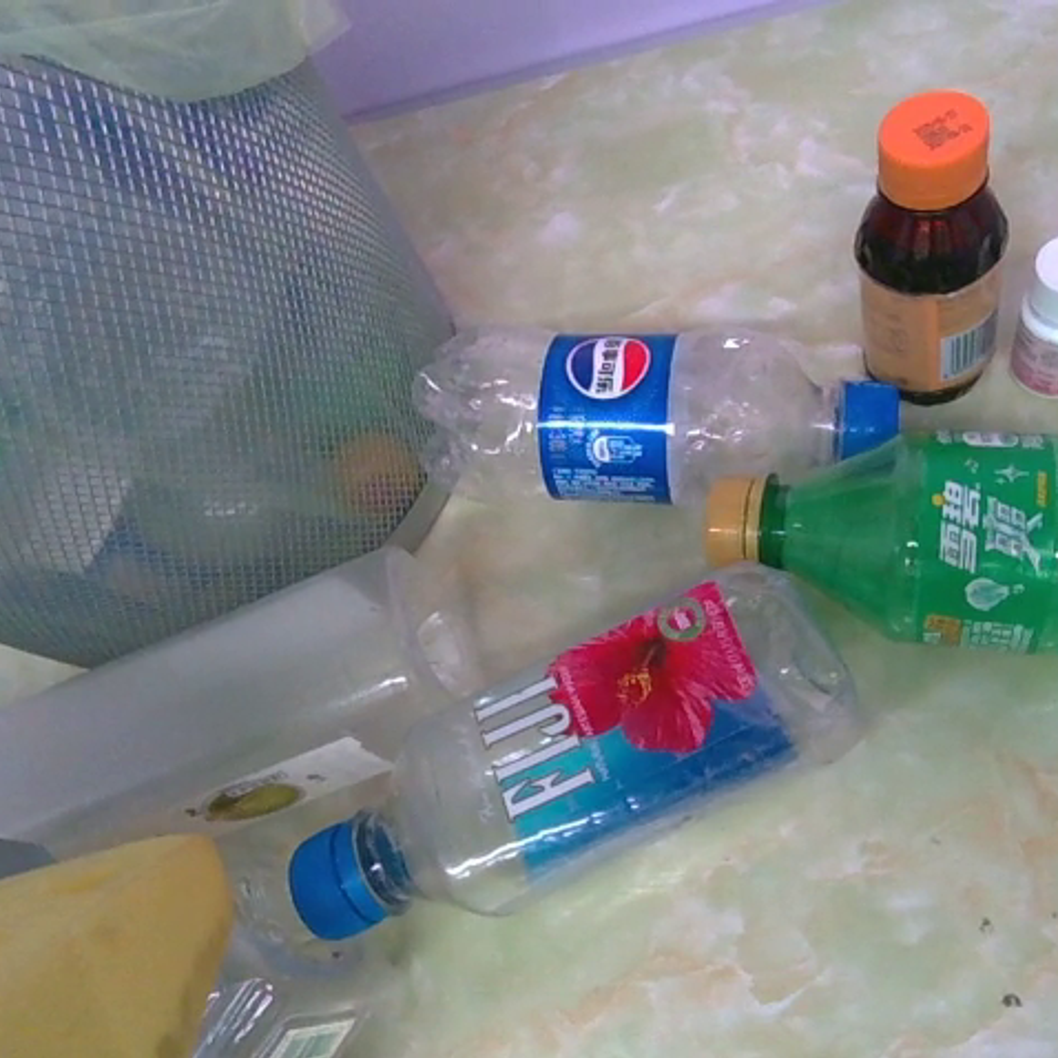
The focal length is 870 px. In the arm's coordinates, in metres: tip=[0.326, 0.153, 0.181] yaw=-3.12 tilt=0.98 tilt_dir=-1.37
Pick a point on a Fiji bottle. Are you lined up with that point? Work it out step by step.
Fiji bottle: at (612, 753)
Spot straight below the gripper: (814, 965)
Gap right in the image: about -0.040 m
Gap up in the image: about 0.047 m
Image right, in the arm's axes = (cos(yaw), sin(yaw)) = (cos(-3.12), sin(-3.12)) = (-1.000, -0.022)
Image up, in the arm's axes = (-sin(yaw), cos(yaw)) = (0.022, -1.000)
Move = gap right * image right + gap up * image up = -0.040 * (-1.000, -0.022) + 0.047 * (0.022, -1.000) = (0.041, -0.046) m
Goal = tip + move = (0.326, 0.153) + (0.041, -0.046) = (0.367, 0.107) m
Length of the move = sqrt(0.041^2 + (-0.046)^2) = 0.062 m
Lined up (within 0.02 m)? 0.062 >= 0.02, so no
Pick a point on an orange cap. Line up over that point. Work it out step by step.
Orange cap: at (935, 156)
Spot straight below the gripper: (814, 965)
Gap right in the image: about 0.063 m
Gap up in the image: about 0.182 m
Image right, in the arm's axes = (cos(yaw), sin(yaw)) = (cos(-3.12), sin(-3.12)) = (-1.000, -0.022)
Image up, in the arm's axes = (-sin(yaw), cos(yaw)) = (0.022, -1.000)
Move = gap right * image right + gap up * image up = 0.063 * (-1.000, -0.022) + 0.182 * (0.022, -1.000) = (-0.059, -0.183) m
Goal = tip + move = (0.326, 0.153) + (-0.059, -0.183) = (0.267, -0.030) m
Length of the move = sqrt((-0.059)^2 + (-0.183)^2) = 0.192 m
Lined up before the move (within 0.02 m)? 0.192 >= 0.02, so no
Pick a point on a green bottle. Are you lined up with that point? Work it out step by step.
Green bottle: at (1052, 543)
Spot straight below the gripper: (814, 965)
Gap right in the image: about 0.074 m
Gap up in the image: about 0.086 m
Image right, in the arm's axes = (cos(yaw), sin(yaw)) = (cos(-3.12), sin(-3.12)) = (-1.000, -0.022)
Image up, in the arm's axes = (-sin(yaw), cos(yaw)) = (0.022, -1.000)
Move = gap right * image right + gap up * image up = 0.074 * (-1.000, -0.022) + 0.086 * (0.022, -1.000) = (-0.072, -0.088) m
Goal = tip + move = (0.326, 0.153) + (-0.072, -0.088) = (0.254, 0.065) m
Length of the move = sqrt((-0.072)^2 + (-0.088)^2) = 0.114 m
Lined up (within 0.02 m)? 0.114 >= 0.02, so no
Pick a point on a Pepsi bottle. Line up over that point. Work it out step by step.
Pepsi bottle: at (654, 410)
Spot straight below the gripper: (814, 965)
Gap right in the image: about -0.026 m
Gap up in the image: about 0.151 m
Image right, in the arm's axes = (cos(yaw), sin(yaw)) = (cos(-3.12), sin(-3.12)) = (-1.000, -0.022)
Image up, in the arm's axes = (-sin(yaw), cos(yaw)) = (0.022, -1.000)
Move = gap right * image right + gap up * image up = -0.026 * (-1.000, -0.022) + 0.151 * (0.022, -1.000) = (0.029, -0.150) m
Goal = tip + move = (0.326, 0.153) + (0.029, -0.150) = (0.355, 0.003) m
Length of the move = sqrt(0.029^2 + (-0.150)^2) = 0.153 m
Lined up before the move (within 0.02 m)? 0.153 >= 0.02, so no
